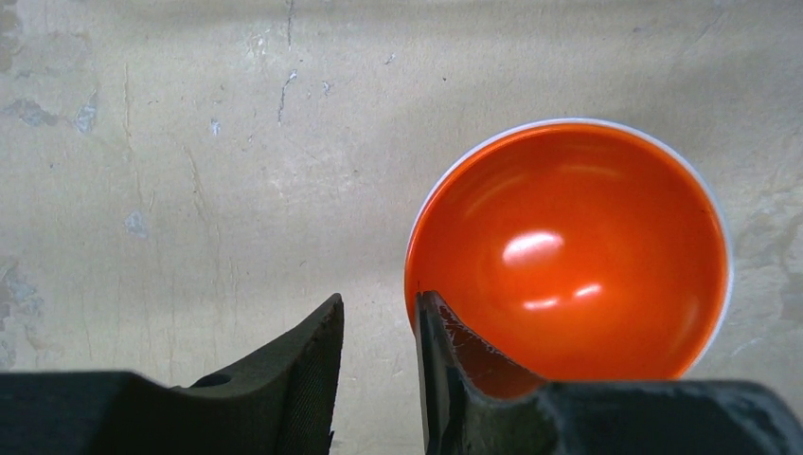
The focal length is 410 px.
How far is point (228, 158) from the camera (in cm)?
23.4
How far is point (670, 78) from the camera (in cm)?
18.8
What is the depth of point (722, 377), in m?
0.210
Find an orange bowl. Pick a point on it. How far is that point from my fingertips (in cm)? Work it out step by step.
Where the fingertips would meet: at (386, 300), depth: about 14.8 cm
Orange bowl: at (570, 245), depth: about 16.6 cm
Forward = object depth - fingertip depth = 16.6 - 14.8 = 1.8 cm
Right of the fingertips: about 7.4 cm
Down from the fingertips: about -1.9 cm
Total distance = sqrt(forward^2 + right^2 + down^2) = sqrt(1.8^2 + 7.4^2 + (-1.9)^2) = 7.8 cm
